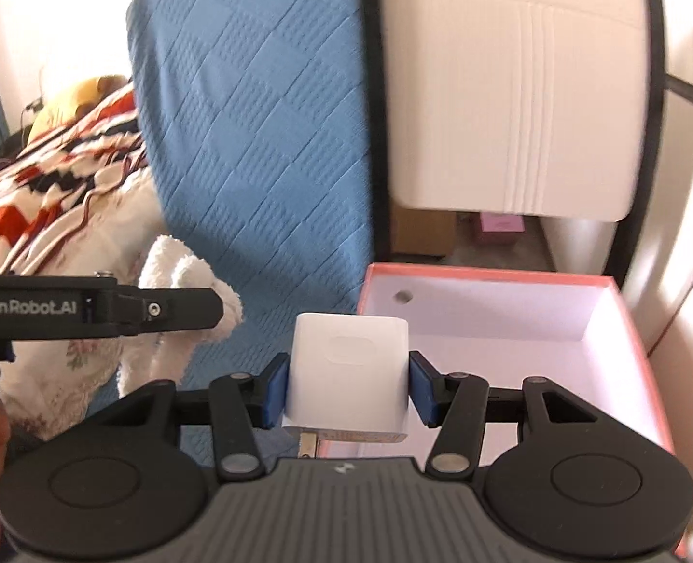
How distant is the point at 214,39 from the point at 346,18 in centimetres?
17.7

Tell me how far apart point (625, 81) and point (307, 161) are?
383 millimetres

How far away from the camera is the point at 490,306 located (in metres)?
0.41

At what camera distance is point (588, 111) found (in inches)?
10.85

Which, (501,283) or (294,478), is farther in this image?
(501,283)

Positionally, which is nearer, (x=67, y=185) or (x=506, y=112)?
(x=506, y=112)

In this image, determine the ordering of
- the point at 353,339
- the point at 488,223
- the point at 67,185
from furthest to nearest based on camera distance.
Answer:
the point at 488,223 → the point at 67,185 → the point at 353,339

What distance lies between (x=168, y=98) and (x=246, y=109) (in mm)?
138

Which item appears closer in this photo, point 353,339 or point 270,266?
point 353,339

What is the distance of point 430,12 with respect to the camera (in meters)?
0.26

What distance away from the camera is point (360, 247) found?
450 millimetres

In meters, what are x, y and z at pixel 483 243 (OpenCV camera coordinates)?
(0.479, -0.132, 1.184)

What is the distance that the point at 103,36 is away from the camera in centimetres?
115.4

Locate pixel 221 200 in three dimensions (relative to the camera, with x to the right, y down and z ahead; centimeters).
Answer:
(-18.1, -11.7, 48.6)

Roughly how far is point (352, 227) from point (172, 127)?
0.30 meters

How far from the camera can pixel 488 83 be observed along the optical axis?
292mm

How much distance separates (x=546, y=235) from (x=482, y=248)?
0.24 metres

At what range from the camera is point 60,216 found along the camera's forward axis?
0.48 metres

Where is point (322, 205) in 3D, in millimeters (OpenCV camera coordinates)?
(-30, -95, 438)

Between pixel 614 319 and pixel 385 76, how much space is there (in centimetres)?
36.8

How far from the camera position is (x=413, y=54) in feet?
0.97

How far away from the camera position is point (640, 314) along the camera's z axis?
42.4cm

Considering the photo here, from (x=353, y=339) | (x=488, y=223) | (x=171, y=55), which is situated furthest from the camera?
(x=488, y=223)
